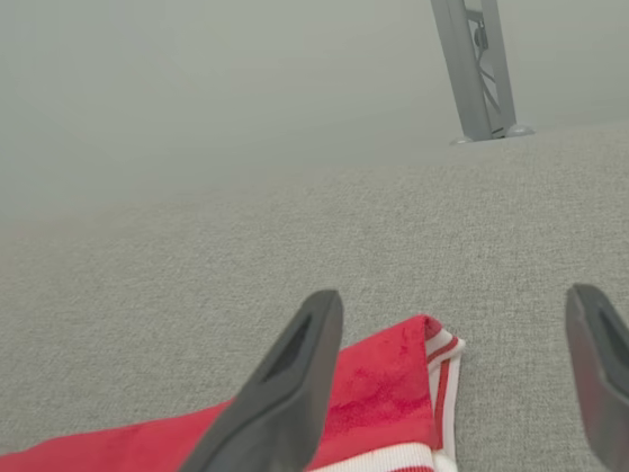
1. Find the real distance, not the image one, between the spot at pixel (553, 356) and the spot at pixel (186, 222).
(a) 16.9 cm
(b) 29.9 cm
(b) 29.9 cm
2. Find the distance between the spot at pixel (607, 364) and the camera.
(a) 11.5 cm
(b) 8.1 cm
(b) 8.1 cm
3. How far is the spot at pixel (607, 364) to the spot at pixel (117, 415)?
(a) 49.3 cm
(b) 24.5 cm
(b) 24.5 cm
4. Tell me the distance from the camera to the spot at pixel (97, 56).
(a) 130.8 cm
(b) 52.1 cm
(c) 82.5 cm
(d) 207.4 cm
(c) 82.5 cm
5. For the spot at pixel (51, 240) and the spot at pixel (553, 356), which is farther from the camera?
(a) the spot at pixel (51, 240)
(b) the spot at pixel (553, 356)
(a) the spot at pixel (51, 240)
6. Depth comparison between the spot at pixel (186, 222) and the spot at pixel (165, 376): which is farther?
(a) the spot at pixel (165, 376)
(b) the spot at pixel (186, 222)
(b) the spot at pixel (186, 222)
7. Report the depth value at the spot at pixel (117, 415).
(a) 3.3 cm
(b) 6.7 cm
(c) 27.6 cm
(d) 13.6 cm
(c) 27.6 cm
8. If you measured straight from the spot at pixel (97, 56) to the spot at pixel (165, 376) with a ruler, what would you get?
(a) 100.8 cm
(b) 65.3 cm
(b) 65.3 cm
